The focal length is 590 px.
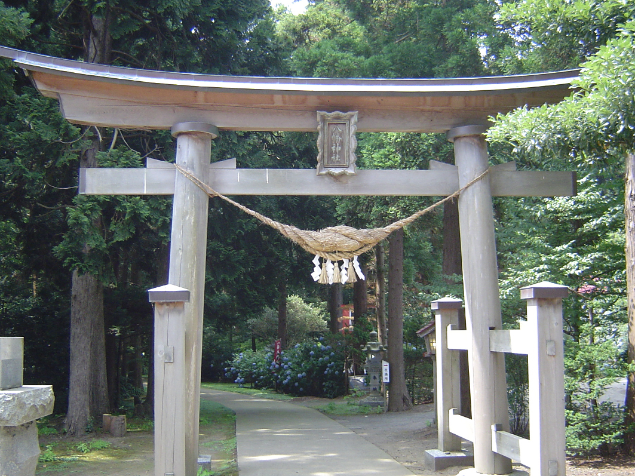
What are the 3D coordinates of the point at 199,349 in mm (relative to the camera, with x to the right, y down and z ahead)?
(-1253, 1182, 6214)

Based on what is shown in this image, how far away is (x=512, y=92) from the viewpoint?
6.31 meters

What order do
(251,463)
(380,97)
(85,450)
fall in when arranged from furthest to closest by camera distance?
(85,450), (251,463), (380,97)

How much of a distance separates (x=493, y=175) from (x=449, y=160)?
5099mm

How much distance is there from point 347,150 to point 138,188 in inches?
89.5

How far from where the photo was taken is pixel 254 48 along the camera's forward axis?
12.7 meters

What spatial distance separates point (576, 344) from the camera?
770cm

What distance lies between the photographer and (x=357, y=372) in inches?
806

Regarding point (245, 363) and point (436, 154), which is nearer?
point (436, 154)

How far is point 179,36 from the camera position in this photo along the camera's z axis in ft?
38.2

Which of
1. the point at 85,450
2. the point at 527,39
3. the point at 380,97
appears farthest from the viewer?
the point at 527,39

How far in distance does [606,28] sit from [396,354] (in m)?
8.77

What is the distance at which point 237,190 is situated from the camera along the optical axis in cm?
634

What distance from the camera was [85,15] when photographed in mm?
11394

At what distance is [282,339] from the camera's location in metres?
22.7

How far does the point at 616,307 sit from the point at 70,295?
11.1m

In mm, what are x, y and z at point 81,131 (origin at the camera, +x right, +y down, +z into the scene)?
(-4588, -2079, 11299)

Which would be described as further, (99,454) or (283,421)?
(283,421)

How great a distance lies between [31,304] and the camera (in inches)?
539

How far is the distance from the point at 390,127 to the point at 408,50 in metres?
6.01

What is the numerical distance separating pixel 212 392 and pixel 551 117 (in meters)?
17.6

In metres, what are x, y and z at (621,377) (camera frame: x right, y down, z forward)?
(3.80, 1.74, 7.43)

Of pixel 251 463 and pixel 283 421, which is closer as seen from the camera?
pixel 251 463
